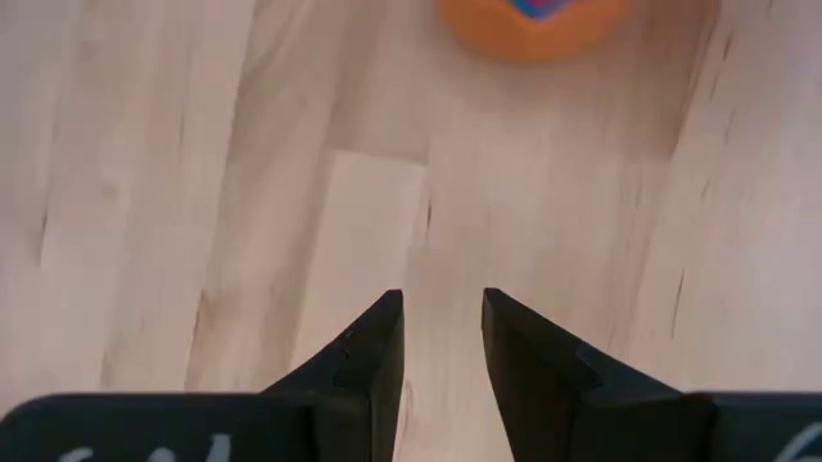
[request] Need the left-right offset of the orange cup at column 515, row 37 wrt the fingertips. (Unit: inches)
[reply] 1.3 inches right
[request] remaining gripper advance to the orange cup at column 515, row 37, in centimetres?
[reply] 8.7 centimetres
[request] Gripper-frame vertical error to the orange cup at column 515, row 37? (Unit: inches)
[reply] 2.8 inches up
